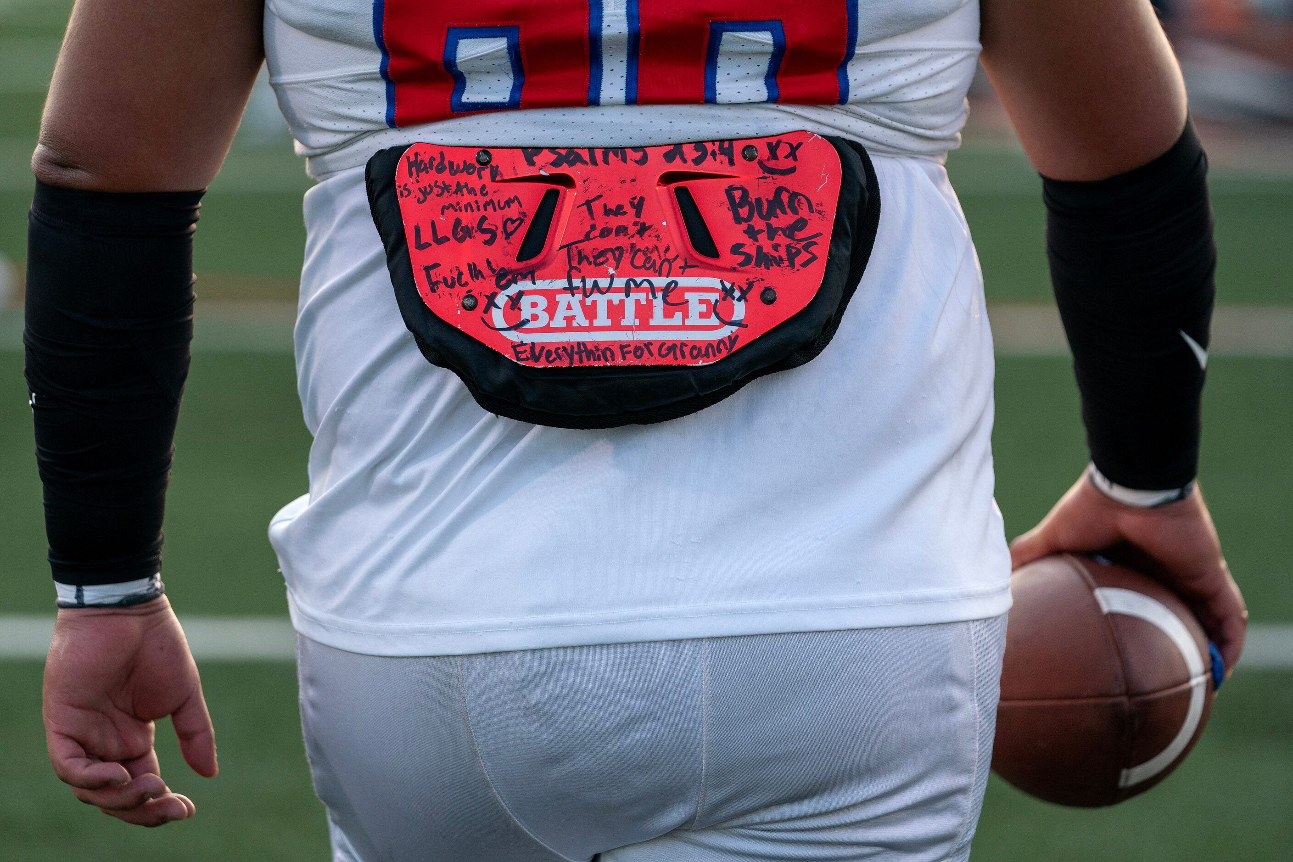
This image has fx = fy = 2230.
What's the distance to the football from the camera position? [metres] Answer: 1.68
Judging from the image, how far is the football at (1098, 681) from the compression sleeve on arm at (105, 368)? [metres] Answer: 0.79
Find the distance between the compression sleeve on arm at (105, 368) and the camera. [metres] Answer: 1.31
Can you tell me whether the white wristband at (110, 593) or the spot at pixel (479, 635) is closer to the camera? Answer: spot at pixel (479, 635)
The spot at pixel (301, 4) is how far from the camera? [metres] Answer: 1.20
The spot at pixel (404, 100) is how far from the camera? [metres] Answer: 1.22
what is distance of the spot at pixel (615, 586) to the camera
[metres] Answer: 1.18
